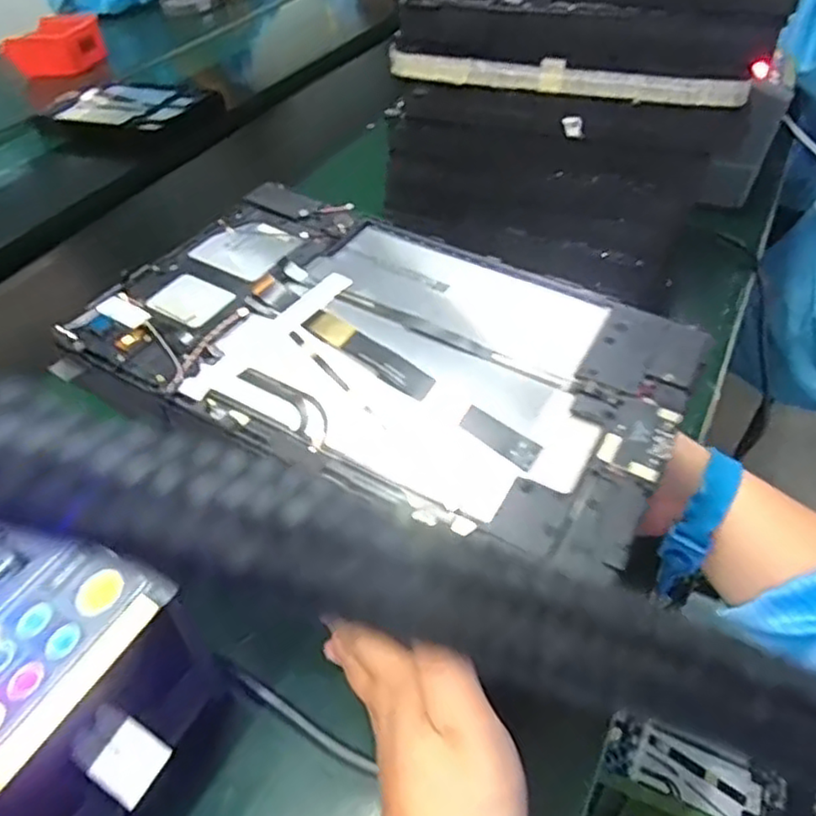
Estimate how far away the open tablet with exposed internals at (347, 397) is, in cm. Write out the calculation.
Edges: (57, 327), (636, 530)
Physical size ≈ 25.7 cm
Apparent size = √((636 − 57)² + (530 − 327)²) = 614 px
Focal length ≈ 670 px
Distance from the camera = focal length × physical size ÷ apparent size = 670 × 25.7 ÷ 614 = 28.0 cm
